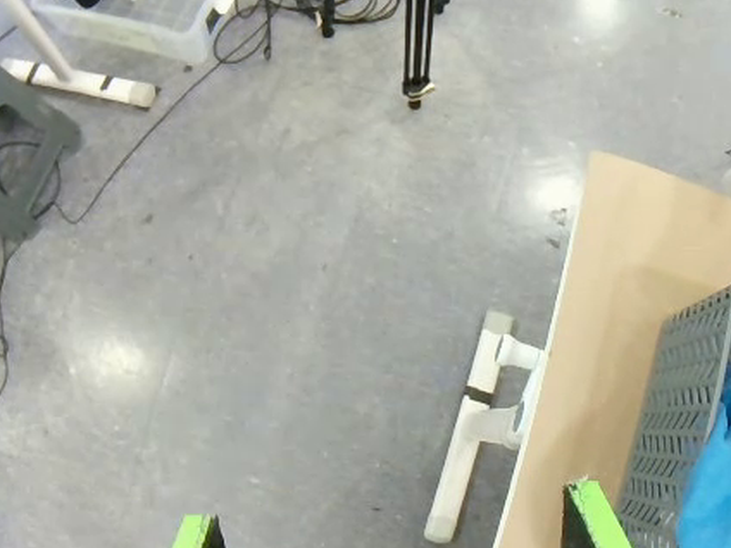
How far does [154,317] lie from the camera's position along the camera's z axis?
137.7cm

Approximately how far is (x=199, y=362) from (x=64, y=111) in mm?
785

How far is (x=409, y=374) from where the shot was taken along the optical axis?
1.342m

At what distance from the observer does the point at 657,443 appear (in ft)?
1.356

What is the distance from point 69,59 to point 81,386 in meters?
0.896

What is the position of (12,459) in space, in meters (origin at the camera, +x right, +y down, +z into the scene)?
(-0.865, 0.429, 1.304)

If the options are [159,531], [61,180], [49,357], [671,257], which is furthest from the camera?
[61,180]

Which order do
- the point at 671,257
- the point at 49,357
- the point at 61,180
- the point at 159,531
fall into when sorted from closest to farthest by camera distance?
the point at 671,257, the point at 159,531, the point at 49,357, the point at 61,180

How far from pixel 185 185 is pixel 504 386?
87.2 centimetres

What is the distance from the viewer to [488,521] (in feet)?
4.166

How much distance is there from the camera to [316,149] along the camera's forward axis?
146.0 cm

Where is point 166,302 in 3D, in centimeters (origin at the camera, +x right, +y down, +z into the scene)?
(-45.7, 6.0, 138.4)

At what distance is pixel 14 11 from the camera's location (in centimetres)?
114.3

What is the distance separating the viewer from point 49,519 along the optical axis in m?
1.273

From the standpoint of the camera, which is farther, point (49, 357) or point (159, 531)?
point (49, 357)

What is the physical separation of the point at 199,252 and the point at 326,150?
14.94 inches

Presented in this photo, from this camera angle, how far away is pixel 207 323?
1.372 meters

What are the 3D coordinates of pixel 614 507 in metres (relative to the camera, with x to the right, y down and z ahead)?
(0.199, 0.185, 0.448)

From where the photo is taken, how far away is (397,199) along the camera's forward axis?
1.430 m

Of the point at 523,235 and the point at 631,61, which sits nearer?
the point at 523,235

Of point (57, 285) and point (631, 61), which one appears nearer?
point (57, 285)

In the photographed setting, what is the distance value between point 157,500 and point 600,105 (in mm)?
1436

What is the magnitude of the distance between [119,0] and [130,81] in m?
0.320
